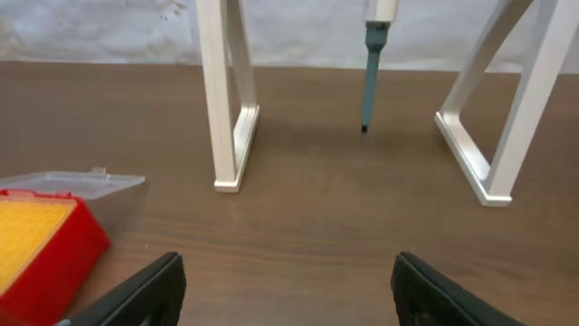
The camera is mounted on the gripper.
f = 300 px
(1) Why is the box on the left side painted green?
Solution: It's actually red.
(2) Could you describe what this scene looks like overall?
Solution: A brown wooden-looking surface stretches back to a pale, whitish background. White stand legs rise at the back with a slim white and dark teal tool hanging between them, while a red box with a yellow top sits at the left. Two dark gripper fingers poke in from the bottom edge.
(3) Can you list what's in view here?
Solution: There is a red box with a yellow top and a clear lid, a white stand with a pipette-like tool hanging between its legs, a brown tabletop, and two black gripper fingers.
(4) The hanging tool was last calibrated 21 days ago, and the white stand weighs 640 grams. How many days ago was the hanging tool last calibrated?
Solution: The hanging tool was last calibrated 21 days ago.
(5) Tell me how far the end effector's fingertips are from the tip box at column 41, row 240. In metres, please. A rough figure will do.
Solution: 0.22 m.
